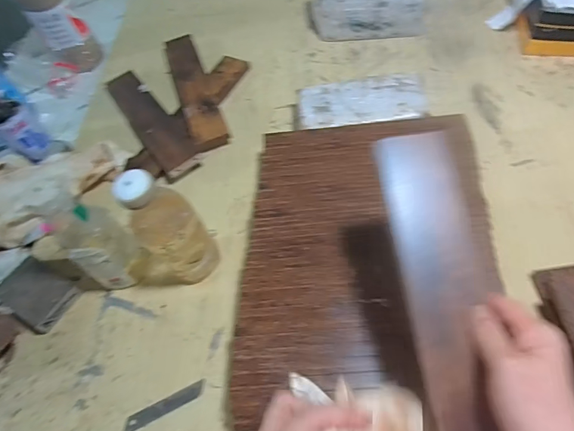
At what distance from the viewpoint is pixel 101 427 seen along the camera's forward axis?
51.7 centimetres

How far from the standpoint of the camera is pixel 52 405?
0.535m

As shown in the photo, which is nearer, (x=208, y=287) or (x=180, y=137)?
(x=208, y=287)

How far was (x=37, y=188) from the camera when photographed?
0.450m

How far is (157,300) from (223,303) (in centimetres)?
9.2

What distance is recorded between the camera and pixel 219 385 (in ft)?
1.703

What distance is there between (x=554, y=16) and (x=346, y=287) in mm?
608

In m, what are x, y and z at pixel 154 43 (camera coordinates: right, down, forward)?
(-0.274, -0.362, 0.849)

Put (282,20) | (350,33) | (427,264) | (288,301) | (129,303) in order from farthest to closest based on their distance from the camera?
(282,20) > (350,33) > (129,303) > (288,301) > (427,264)

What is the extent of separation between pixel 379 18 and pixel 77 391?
77.5cm

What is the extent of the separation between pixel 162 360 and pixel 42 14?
689mm

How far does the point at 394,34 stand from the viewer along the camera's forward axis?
0.793 metres

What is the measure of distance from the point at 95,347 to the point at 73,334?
4.0cm

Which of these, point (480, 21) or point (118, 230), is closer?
point (118, 230)

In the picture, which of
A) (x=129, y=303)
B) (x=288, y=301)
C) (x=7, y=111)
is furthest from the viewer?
(x=7, y=111)

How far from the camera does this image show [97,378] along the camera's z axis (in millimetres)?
543

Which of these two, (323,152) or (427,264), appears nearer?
(427,264)

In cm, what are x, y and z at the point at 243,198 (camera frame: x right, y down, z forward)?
(-6.7, -3.0, 65.7)

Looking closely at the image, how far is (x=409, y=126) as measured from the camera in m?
0.603

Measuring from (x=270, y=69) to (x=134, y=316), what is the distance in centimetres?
51.4

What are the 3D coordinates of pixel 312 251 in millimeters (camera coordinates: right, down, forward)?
(34, 44, 521)

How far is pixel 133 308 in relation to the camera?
22.88 inches

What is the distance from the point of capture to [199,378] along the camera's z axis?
0.521 m
